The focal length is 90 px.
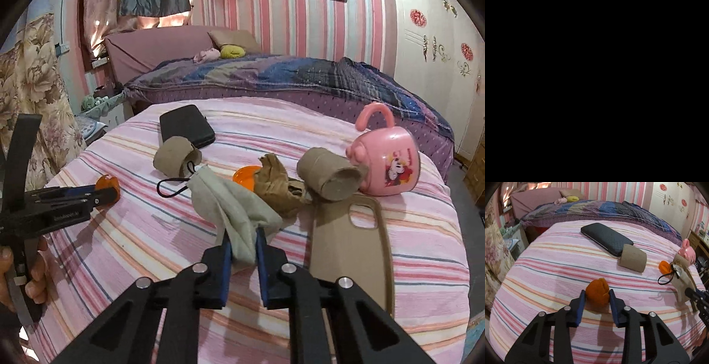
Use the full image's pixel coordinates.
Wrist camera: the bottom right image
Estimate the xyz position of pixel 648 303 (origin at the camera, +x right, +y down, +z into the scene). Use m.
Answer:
(0.088, 0.055, 0.121)

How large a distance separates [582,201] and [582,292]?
5.769 ft

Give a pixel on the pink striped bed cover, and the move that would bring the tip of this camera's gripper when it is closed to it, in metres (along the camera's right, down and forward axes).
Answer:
[555, 260], offset (-0.089, -0.057, 0.038)

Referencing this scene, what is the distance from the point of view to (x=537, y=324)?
0.05 metres

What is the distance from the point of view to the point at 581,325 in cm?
9.7

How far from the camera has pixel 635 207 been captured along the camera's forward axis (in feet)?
4.47

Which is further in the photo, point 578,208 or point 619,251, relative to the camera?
point 578,208

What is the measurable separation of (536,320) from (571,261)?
0.13 m

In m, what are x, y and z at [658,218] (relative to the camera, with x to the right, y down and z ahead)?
(0.742, -0.631, 0.702)

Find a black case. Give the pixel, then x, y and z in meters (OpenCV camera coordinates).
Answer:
[606,238], at (0.026, -0.083, 0.211)

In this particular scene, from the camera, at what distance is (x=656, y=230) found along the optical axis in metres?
0.60

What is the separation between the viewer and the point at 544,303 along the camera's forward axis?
0.11 meters

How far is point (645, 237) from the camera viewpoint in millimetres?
257

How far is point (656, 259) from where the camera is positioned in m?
0.20

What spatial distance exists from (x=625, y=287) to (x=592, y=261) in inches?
3.26

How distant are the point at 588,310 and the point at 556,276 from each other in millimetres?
80

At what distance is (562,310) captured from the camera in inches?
2.75

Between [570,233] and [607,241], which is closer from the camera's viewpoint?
[607,241]

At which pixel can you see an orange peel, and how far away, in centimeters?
(598, 293), 10.7 centimeters

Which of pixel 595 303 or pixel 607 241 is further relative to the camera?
pixel 607 241
